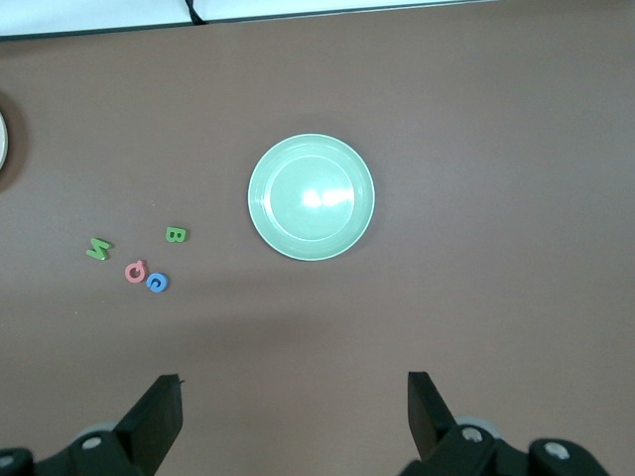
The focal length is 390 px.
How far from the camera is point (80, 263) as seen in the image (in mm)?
637

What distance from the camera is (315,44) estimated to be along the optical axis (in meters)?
0.62

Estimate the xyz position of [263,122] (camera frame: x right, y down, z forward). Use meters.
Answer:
(-0.092, -0.190, 0.622)

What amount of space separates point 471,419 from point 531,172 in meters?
0.42

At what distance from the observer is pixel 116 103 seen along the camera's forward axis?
0.63 meters

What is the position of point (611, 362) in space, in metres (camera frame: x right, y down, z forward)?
(0.479, 0.202, 0.624)

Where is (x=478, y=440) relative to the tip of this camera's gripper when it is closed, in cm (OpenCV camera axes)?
(5.3, -0.7, -6.4)

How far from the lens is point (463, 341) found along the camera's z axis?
2.059 feet

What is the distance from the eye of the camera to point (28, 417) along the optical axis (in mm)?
648

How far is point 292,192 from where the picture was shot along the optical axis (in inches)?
24.40

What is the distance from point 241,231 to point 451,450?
1.834 feet

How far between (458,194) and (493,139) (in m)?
0.10

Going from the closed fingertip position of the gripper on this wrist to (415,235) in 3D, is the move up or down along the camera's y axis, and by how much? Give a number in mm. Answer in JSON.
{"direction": "up", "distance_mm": 66}

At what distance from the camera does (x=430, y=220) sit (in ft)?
2.04

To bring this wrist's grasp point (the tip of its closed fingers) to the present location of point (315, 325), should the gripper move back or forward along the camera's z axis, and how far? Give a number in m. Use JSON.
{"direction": "forward", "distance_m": 0.468}

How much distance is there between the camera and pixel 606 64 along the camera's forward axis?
0.61m

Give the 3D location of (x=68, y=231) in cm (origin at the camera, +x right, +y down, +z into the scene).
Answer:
(-41.9, -1.3, 63.5)

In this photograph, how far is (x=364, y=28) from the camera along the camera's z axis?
0.61m

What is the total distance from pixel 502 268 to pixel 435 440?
573 mm

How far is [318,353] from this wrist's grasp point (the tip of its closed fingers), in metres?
0.49

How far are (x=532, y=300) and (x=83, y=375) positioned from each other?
75.8 cm

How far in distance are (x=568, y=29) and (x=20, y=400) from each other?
3.580ft
